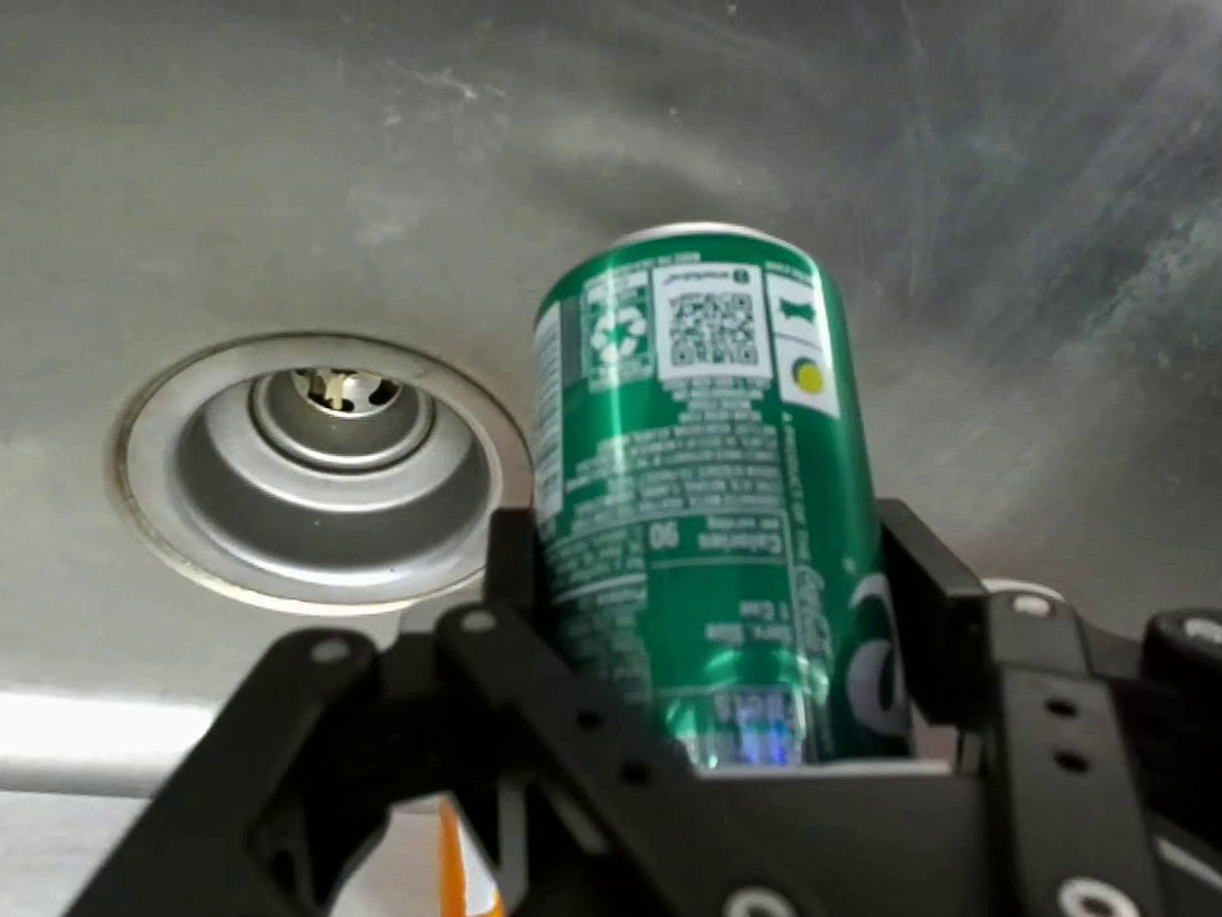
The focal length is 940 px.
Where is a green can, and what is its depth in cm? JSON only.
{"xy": [711, 504], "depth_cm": 13.5}
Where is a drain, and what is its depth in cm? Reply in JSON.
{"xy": [322, 472], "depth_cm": 31.1}
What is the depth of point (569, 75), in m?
0.182
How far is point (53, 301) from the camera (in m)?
0.212
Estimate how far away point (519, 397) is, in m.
0.248
